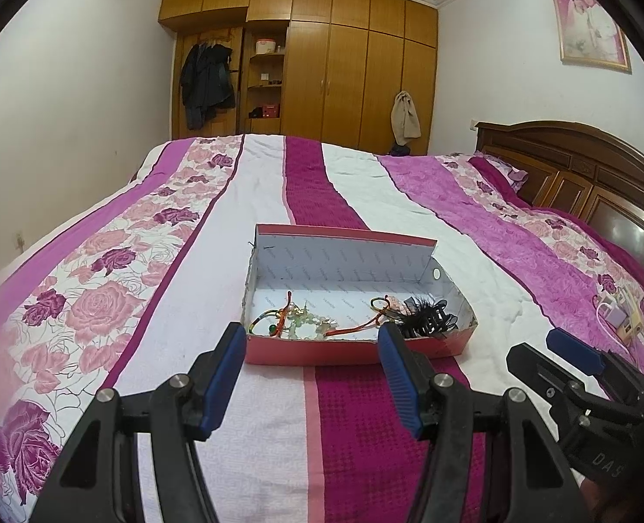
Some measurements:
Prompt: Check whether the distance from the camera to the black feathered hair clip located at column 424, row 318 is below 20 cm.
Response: no

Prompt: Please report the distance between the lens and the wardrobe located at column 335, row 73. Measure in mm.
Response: 2106 mm

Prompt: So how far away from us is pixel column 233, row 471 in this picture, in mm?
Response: 149 mm

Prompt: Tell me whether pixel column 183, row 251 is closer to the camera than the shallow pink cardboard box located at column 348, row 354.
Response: no

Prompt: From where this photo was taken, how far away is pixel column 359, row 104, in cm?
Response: 229.5 cm

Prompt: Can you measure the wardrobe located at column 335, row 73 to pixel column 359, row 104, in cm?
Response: 40.6 cm

